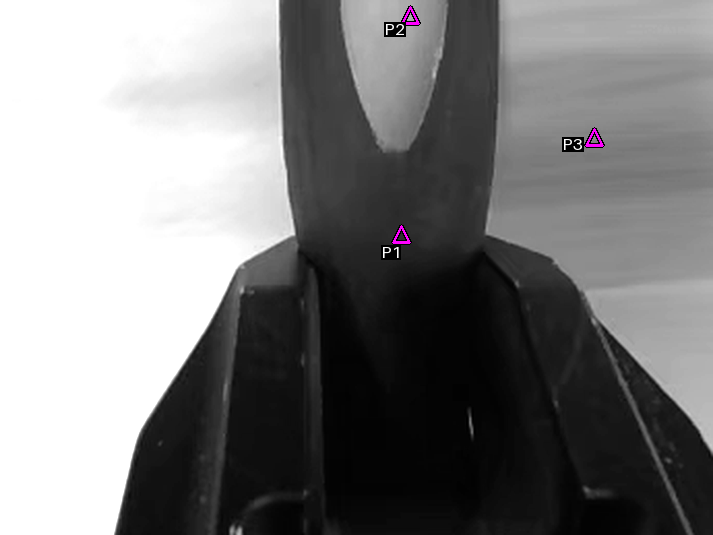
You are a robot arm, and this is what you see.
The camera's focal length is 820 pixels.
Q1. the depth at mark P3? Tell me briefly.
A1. Around 0.120 meters.

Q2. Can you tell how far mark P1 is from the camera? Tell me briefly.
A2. The camera is 0.083 meters from mark P1.

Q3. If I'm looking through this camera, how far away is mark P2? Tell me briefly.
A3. It's roughly 0.082 meters from the lens.

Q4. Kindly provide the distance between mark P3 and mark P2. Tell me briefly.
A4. Straight line: 0.048 meters.

